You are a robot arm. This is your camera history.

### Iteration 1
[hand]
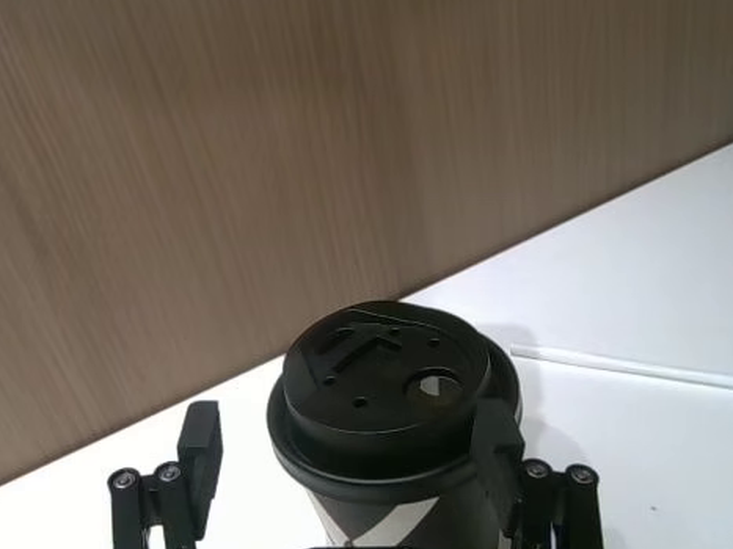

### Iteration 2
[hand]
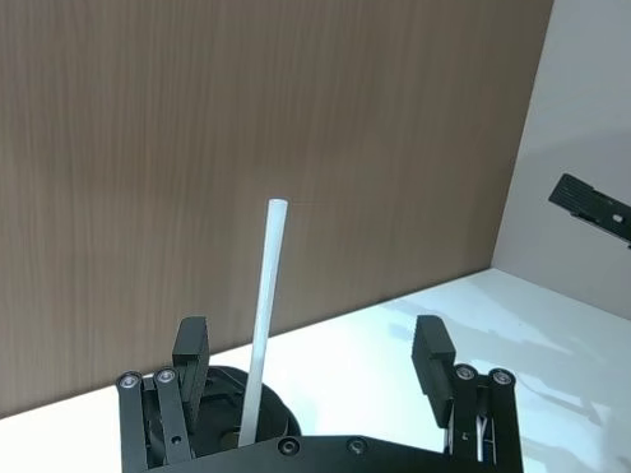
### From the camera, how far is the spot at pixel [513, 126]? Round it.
Around 75 centimeters

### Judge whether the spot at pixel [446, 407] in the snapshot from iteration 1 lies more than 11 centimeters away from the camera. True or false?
True

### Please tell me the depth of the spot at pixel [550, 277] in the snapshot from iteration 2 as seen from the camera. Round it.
Around 80 centimeters

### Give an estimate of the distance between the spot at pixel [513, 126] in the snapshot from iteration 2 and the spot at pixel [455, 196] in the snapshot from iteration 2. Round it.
Around 15 centimeters

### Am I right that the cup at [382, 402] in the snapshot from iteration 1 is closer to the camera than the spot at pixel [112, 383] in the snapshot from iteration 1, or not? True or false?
True

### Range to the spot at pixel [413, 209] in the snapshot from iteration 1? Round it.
Around 43 centimeters

